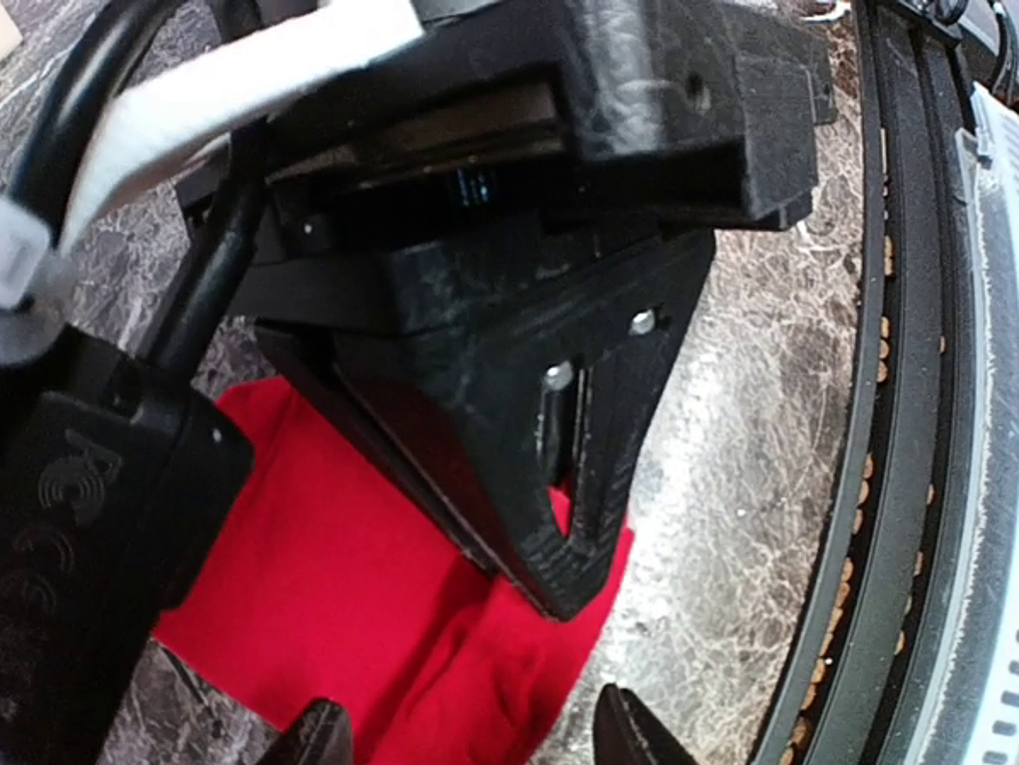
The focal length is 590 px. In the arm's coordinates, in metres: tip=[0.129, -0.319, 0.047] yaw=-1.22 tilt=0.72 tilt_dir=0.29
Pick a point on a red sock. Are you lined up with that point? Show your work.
Red sock: at (331, 595)
Where the gripper would land if it went straight down: (464, 689)
Gap right in the image ≈ -0.031 m
Gap up in the image ≈ 0.021 m
Image right, in the arm's axes = (cos(yaw), sin(yaw)) = (cos(-1.22), sin(-1.22)) = (0.344, -0.939)
Image up, in the arm's axes = (-sin(yaw), cos(yaw)) = (0.939, 0.344)
Move = gap right × image right + gap up × image up = -0.031 × (0.344, -0.939) + 0.021 × (0.939, 0.344) = (0.009, 0.036) m
New position = tip + move = (0.129, -0.319) + (0.009, 0.036) = (0.138, -0.283) m
Length of the move = √(0.009² + 0.036²) = 0.037 m
Lined up (within 0.02 m)? 0.037 ≥ 0.02, so no
